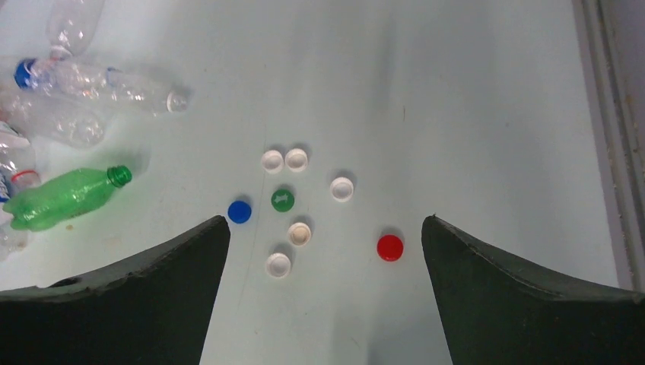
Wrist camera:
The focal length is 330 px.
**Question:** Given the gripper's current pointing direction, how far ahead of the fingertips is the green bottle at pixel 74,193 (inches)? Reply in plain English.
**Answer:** The green bottle at pixel 74,193 lies ahead of the gripper tips, along the gripper axis, by 7.3 inches.

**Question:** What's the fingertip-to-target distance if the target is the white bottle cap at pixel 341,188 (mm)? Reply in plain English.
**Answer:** The gap between the jaw tips and the white bottle cap at pixel 341,188 is about 290 millimetres.

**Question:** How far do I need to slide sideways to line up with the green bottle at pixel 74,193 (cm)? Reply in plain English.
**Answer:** Compared with the fingertips, the green bottle at pixel 74,193 sits off to the side by 33.7 centimetres to the left.

